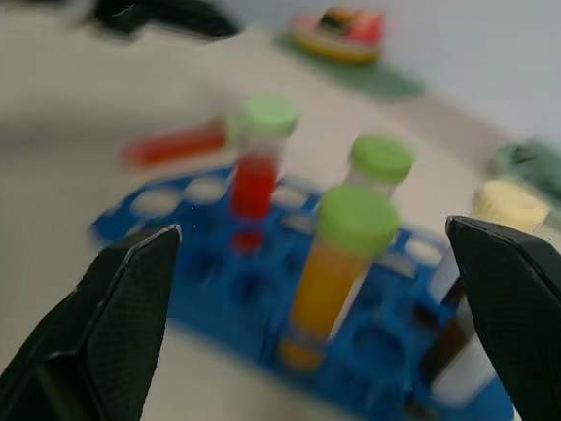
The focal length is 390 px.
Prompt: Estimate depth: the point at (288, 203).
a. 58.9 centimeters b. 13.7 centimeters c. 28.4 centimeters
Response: c. 28.4 centimeters

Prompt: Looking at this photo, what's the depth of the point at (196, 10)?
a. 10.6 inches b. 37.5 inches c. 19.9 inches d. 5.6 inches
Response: a. 10.6 inches

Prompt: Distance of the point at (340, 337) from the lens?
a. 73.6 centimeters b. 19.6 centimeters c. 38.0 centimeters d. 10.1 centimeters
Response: b. 19.6 centimeters

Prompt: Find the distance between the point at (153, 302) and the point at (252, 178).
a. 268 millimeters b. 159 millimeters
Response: b. 159 millimeters

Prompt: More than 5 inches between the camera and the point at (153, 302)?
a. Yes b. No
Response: b. No

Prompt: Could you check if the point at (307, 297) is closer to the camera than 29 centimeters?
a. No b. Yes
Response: b. Yes

